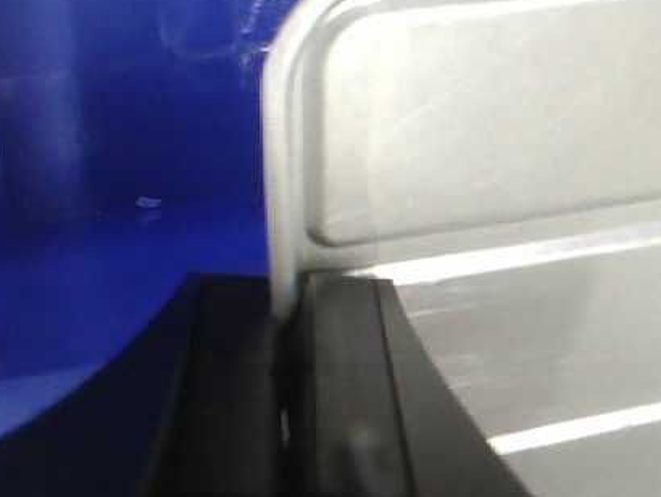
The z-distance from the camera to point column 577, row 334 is 6 inches.
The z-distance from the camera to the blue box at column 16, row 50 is 12 inches.
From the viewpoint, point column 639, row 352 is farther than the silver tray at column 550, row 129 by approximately 1 inch.
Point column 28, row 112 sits 12 inches from the camera.
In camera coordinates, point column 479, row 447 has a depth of 3 inches.
